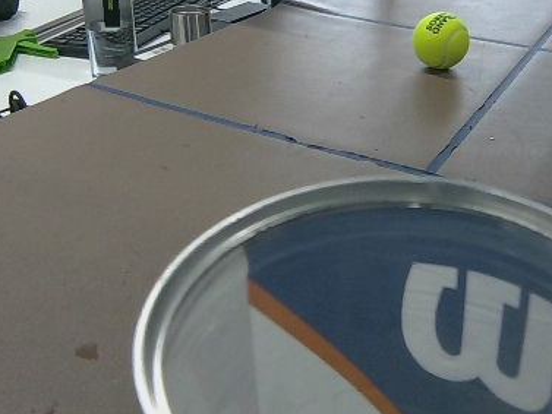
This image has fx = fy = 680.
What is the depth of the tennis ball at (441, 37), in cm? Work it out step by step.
Real span ≈ 6.7 cm
Edge pixels: (441, 12), (441, 69)
Span in pixels = 69 − 12 = 57 px
Distance from the camera = focal length × real span ÷ span in pixels = 680 × 6.7 ÷ 57 = 79.9 cm
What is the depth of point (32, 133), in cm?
62.8
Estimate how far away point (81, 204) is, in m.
0.519
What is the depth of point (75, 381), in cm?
35.9
